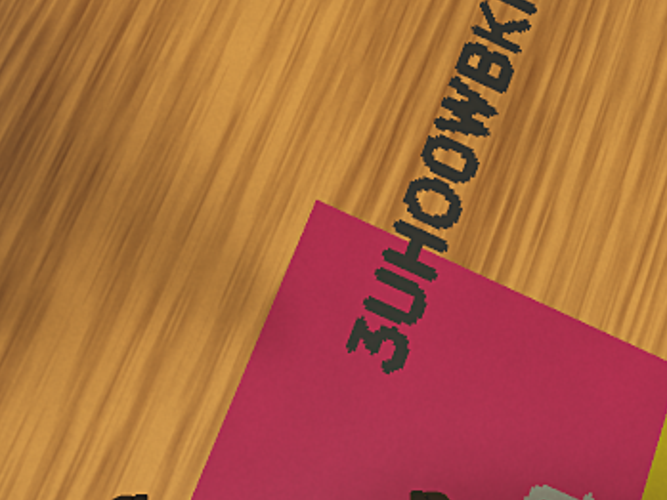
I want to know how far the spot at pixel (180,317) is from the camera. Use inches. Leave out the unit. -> 6.3
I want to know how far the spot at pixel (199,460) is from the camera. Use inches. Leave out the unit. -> 6.1
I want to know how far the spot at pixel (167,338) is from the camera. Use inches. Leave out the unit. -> 6.2
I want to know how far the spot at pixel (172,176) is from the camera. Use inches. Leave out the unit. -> 6.4
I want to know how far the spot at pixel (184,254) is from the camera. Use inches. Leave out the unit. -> 6.4
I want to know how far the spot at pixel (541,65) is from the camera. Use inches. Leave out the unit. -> 7.4
